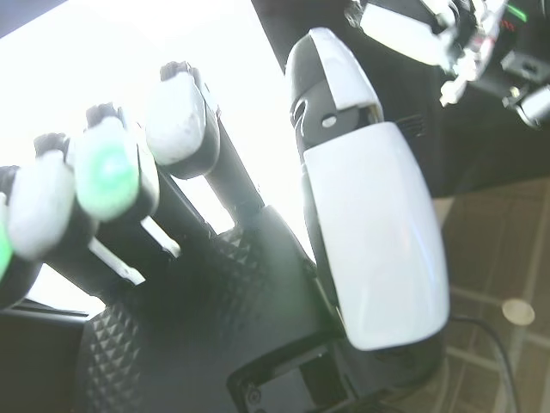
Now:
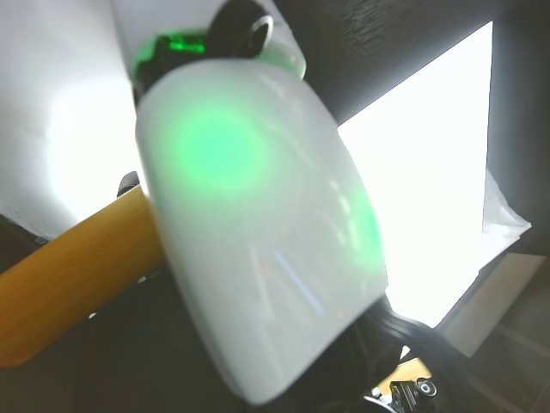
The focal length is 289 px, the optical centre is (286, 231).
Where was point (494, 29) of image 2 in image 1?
[255, 6]
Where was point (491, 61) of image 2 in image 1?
[264, 32]
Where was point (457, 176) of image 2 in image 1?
[266, 131]
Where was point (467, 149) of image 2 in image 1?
[267, 107]
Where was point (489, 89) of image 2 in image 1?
[272, 56]
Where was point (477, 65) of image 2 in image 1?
[249, 35]
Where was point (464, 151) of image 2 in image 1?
[265, 109]
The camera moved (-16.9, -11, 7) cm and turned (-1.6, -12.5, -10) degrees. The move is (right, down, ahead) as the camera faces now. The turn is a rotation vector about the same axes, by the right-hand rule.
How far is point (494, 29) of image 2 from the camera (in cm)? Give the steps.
Match in image 1: (255, 6)
Lens distortion: too large to triangulate
Estimated depth ≈ 37.8 cm
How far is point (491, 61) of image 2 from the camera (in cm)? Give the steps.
Match in image 1: (264, 32)
Lens distortion: too large to triangulate
Estimated depth ≈ 40.1 cm
